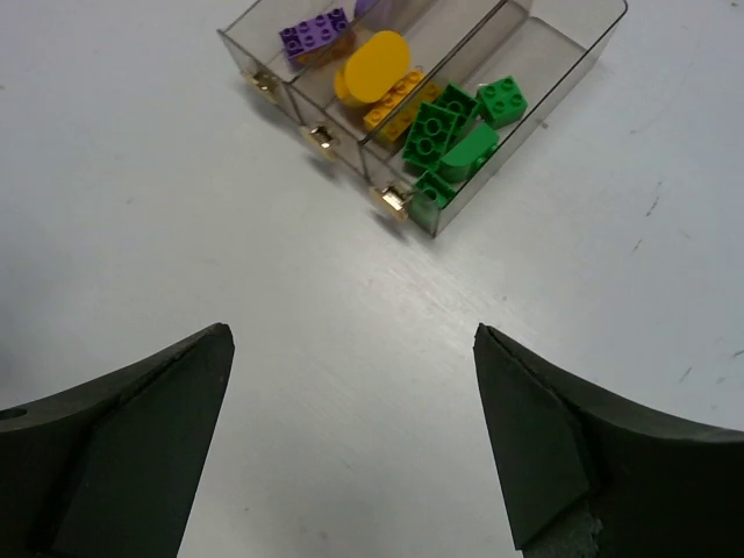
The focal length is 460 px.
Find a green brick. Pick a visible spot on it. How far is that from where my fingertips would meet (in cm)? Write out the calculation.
Where the fingertips would meet: pixel (353, 336), depth ≈ 14.9 cm
Green brick: pixel (430, 134), depth ≈ 36.5 cm
Ahead = object depth − fingertip depth = 36.5 − 14.9 = 21.6 cm
Right of the fingertips ≈ 5.3 cm
Down from the fingertips ≈ -13.8 cm
Total distance = √(ahead² + right² + down²) = √(21.6² + 5.3² + (-13.8)²) = 26.2 cm
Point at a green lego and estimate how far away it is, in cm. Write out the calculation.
Location: (505, 104)
Edge pixels: (494, 83), (509, 122)
Span in the image = √((509 − 494)² + (122 − 83)²) = 42 px
Real span ≈ 3.4 cm
Depth = focal length × real span ÷ span in the image = 460 × 3.4 ÷ 42 = 37.2 cm
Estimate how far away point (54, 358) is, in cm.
38.7
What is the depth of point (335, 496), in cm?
34.2
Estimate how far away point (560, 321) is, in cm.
35.5
